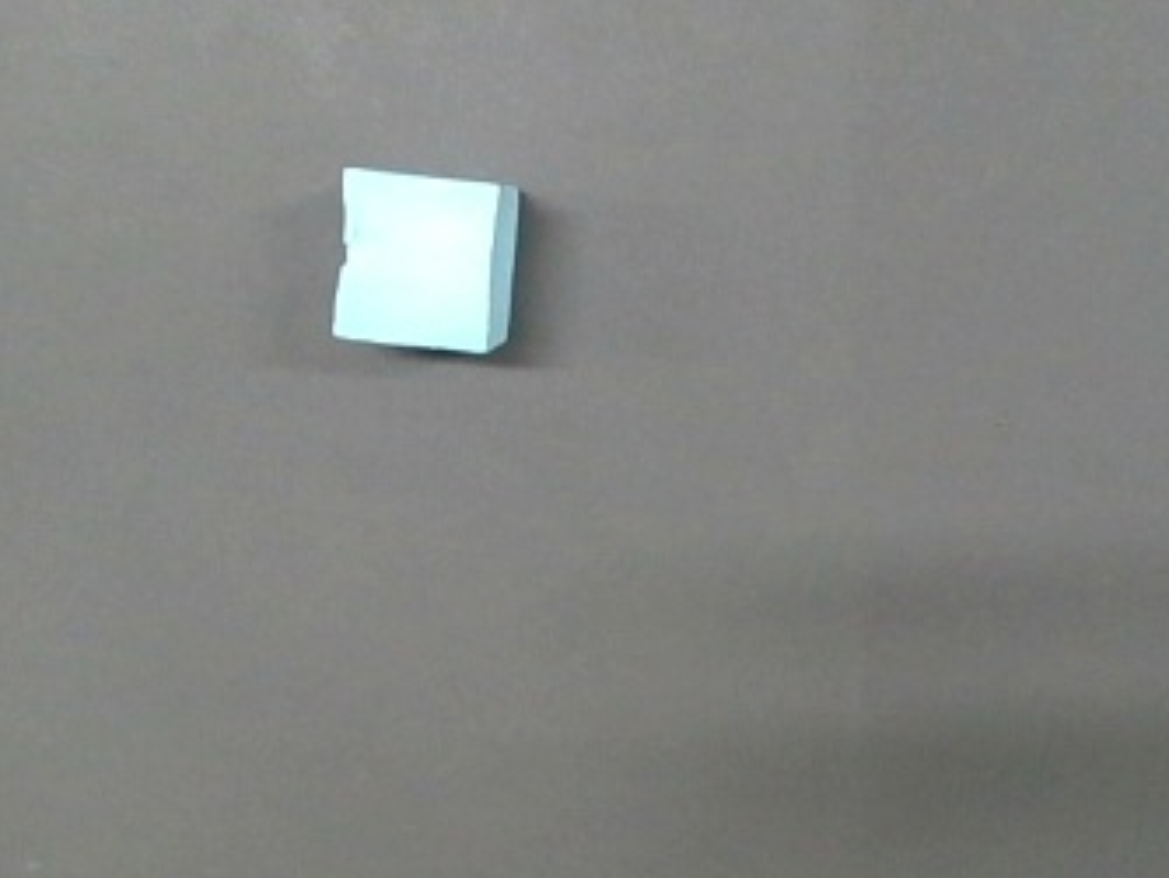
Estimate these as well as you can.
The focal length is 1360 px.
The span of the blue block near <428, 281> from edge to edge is 6.1 cm.
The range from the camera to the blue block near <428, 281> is 50.9 cm.
